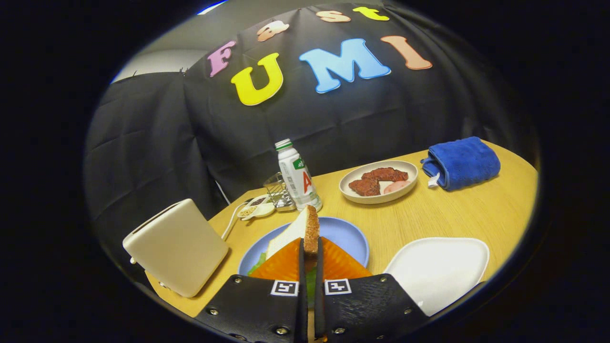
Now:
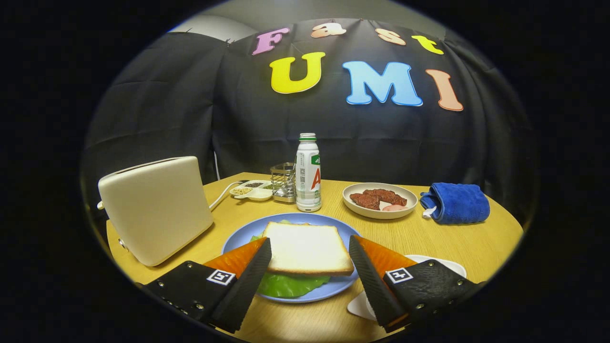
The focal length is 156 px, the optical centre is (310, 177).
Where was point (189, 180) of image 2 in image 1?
[194, 220]
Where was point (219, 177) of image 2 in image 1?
[229, 202]
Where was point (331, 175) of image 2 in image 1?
[328, 167]
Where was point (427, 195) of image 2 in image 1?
[428, 160]
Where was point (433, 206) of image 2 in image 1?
[437, 173]
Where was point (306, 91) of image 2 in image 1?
[275, 95]
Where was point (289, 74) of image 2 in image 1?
[252, 84]
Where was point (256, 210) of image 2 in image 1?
[264, 226]
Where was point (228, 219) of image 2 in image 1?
[241, 242]
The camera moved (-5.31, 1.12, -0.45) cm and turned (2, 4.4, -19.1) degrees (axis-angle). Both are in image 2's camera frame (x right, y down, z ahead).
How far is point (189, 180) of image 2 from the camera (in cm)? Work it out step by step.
Match in image 1: (194, 220)
Lens distortion: too large to triangulate
Depth ≈ 21.2 cm
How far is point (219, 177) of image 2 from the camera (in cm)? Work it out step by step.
Match in image 1: (229, 202)
Lens distortion: too large to triangulate
Depth ≈ 99.1 cm
